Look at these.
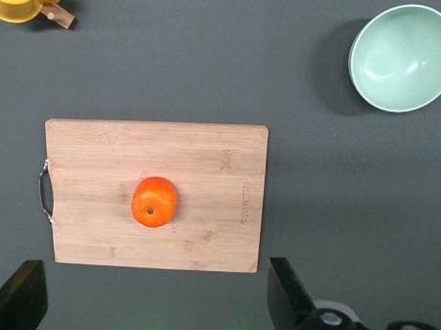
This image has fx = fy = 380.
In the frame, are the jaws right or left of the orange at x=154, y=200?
right
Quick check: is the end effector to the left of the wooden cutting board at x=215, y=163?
yes
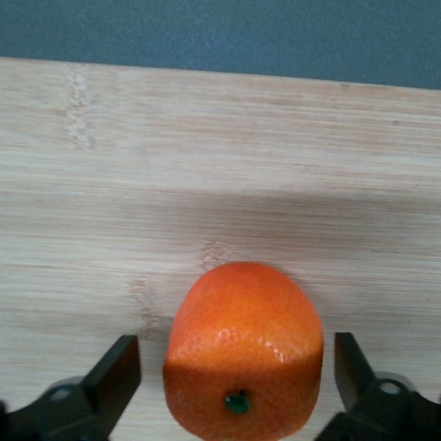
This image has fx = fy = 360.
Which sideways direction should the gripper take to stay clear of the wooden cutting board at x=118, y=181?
right
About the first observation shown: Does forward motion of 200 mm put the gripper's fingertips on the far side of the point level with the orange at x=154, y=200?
no
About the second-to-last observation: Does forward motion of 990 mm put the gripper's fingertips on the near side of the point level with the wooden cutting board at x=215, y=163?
no
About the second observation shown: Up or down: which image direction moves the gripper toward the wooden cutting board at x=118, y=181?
up
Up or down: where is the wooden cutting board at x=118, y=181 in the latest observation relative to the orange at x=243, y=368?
up
